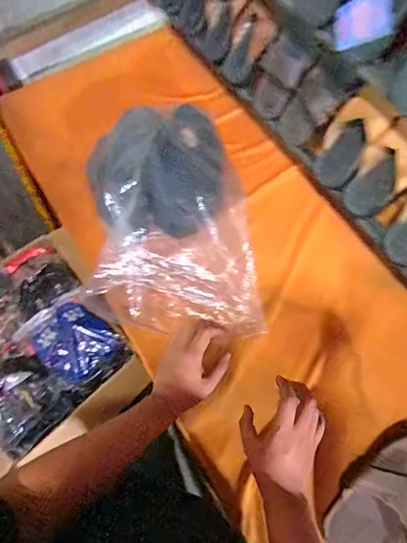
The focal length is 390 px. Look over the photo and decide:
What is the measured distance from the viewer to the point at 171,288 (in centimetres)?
65.0

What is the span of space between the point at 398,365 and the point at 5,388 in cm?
96.2

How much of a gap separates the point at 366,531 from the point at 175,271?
500 mm

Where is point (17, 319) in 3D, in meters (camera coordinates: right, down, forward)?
(-0.576, 0.148, 1.206)

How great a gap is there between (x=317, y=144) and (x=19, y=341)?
0.941m

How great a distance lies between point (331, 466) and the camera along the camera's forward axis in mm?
692

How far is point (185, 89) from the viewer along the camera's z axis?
1166 mm

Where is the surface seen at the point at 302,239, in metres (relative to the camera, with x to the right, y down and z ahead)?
(0.213, -0.067, 0.840)

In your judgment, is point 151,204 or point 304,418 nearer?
point 304,418

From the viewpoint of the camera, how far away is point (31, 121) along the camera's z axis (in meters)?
1.059

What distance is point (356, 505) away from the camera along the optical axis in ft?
1.969

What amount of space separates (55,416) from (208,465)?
583 millimetres

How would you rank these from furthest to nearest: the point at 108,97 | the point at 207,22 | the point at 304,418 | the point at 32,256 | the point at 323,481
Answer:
1. the point at 32,256
2. the point at 108,97
3. the point at 207,22
4. the point at 323,481
5. the point at 304,418

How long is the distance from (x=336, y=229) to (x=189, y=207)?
1.115ft

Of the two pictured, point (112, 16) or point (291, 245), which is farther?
point (112, 16)

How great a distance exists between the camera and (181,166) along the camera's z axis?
2.385ft

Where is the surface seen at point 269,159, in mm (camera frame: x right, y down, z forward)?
(160, -272, 958)

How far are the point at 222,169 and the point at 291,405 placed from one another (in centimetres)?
48.7

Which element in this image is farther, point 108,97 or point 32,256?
point 32,256

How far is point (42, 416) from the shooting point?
1052mm

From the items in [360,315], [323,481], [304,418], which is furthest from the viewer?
[360,315]

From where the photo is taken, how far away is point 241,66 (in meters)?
0.865

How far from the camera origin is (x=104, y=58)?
1.095 metres
